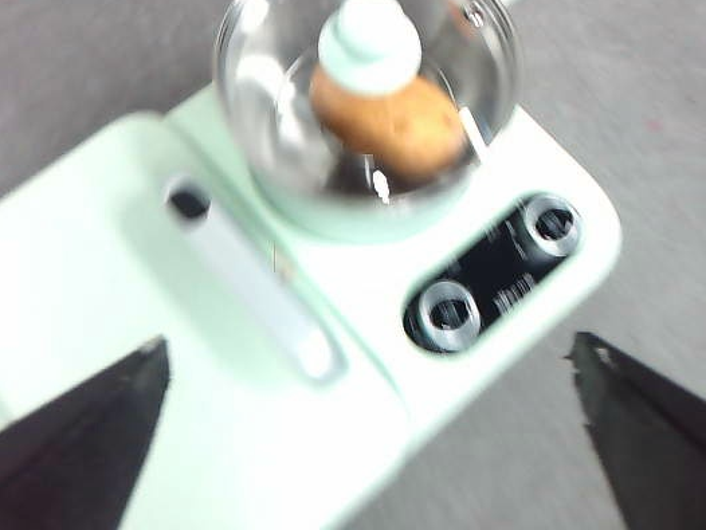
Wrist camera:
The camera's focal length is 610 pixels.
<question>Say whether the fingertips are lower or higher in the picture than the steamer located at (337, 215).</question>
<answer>lower</answer>
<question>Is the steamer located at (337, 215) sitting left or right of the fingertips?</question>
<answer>left</answer>
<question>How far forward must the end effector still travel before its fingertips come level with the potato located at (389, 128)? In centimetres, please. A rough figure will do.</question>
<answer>20</answer>
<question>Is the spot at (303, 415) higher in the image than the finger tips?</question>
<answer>no</answer>
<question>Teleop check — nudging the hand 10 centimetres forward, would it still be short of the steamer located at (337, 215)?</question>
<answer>yes</answer>
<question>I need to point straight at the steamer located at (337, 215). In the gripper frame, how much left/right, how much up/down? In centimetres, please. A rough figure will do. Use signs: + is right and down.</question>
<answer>[-2, 4]</answer>
